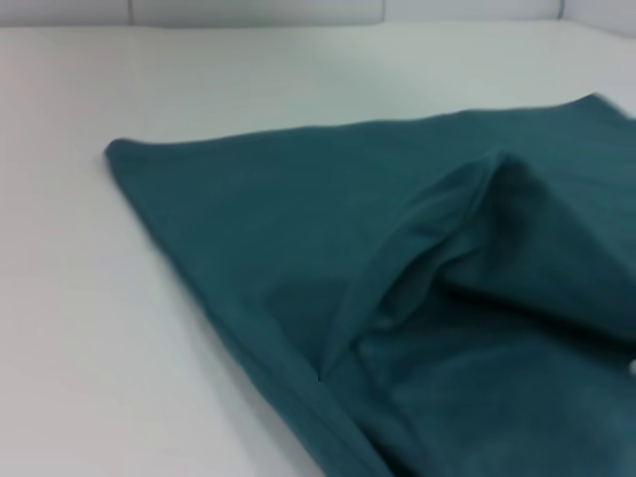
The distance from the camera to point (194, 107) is fifty-nine centimetres.
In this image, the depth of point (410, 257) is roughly twenty-seven centimetres.
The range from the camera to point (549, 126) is sixty-one centimetres.
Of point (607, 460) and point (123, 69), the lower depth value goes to point (607, 460).
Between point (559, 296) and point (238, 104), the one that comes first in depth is point (559, 296).
